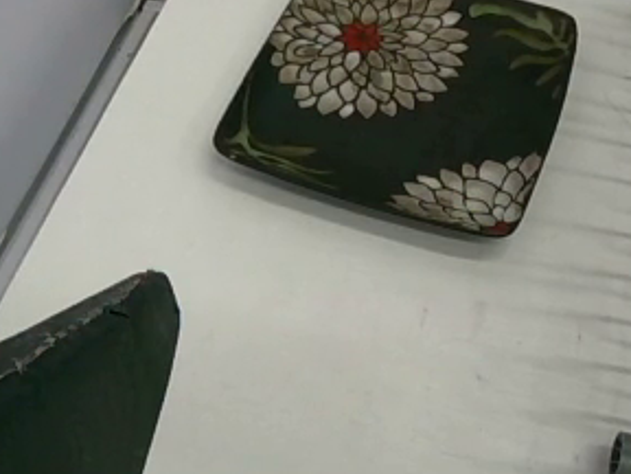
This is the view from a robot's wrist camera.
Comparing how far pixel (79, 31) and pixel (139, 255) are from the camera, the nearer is pixel (139, 255).
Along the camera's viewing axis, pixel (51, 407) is 11.0 centimeters out.
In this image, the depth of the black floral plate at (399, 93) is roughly 55.3 centimeters.
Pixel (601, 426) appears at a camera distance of 44.1 centimeters.
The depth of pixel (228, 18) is 60.7 centimeters.
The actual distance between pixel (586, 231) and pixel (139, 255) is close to 26.2 centimeters.
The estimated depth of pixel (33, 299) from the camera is 50.0 centimeters.
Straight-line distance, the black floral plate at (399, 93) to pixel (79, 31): 22.6 centimeters.
